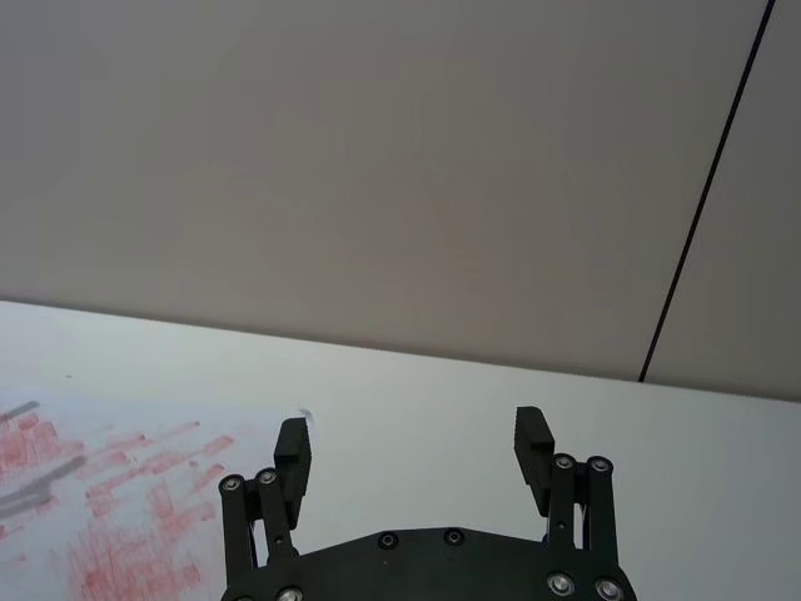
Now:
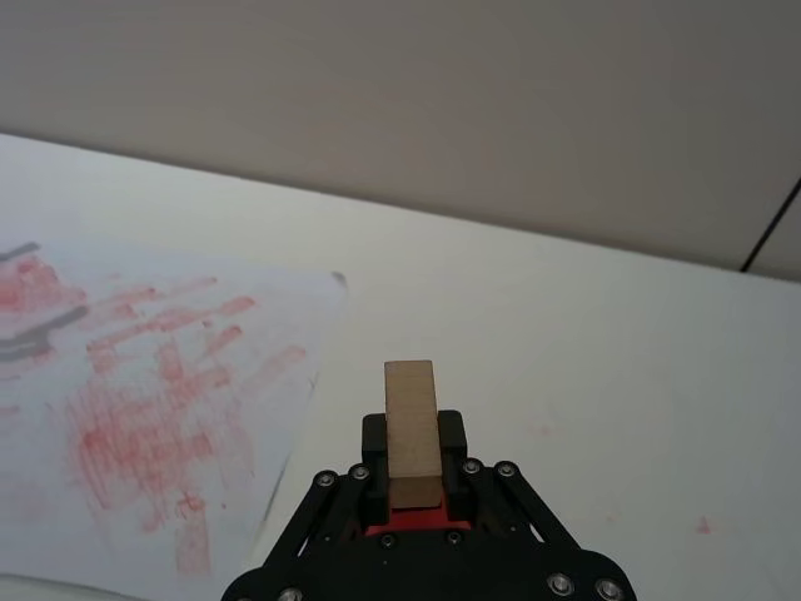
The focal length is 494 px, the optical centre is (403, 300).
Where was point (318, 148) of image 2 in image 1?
[284, 302]
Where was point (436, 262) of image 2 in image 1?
[387, 393]
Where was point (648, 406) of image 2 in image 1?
hidden
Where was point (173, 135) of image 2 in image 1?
[158, 297]
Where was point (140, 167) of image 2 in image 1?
[127, 324]
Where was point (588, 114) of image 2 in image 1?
[498, 269]
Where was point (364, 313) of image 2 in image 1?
[328, 443]
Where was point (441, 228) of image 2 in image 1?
[390, 363]
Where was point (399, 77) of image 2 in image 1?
[348, 247]
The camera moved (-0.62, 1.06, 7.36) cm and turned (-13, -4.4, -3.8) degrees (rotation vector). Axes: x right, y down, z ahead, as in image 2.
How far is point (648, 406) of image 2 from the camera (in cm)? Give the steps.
In image 1: hidden, so can't triangulate
Estimated depth ~ 28.3 cm
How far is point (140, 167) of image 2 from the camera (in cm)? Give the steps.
In image 1: (127, 324)
Lens distortion: small
Corrected for the turn = (127, 324) rotated by (13, 4.4, 3.8) degrees = (173, 195)
Shift in x = 173 - 140 = 33 px
Pixels from centre = 173 - 403 = -230 px
Depth = (focal length * move right - pixels from centre * move ahead) / shift = (494 * (-0.62) - (-230) * 7.36) / 33 = (-306.28 - (-1692.8)) / 33 = 1386.52 / 33 = 42.0 cm
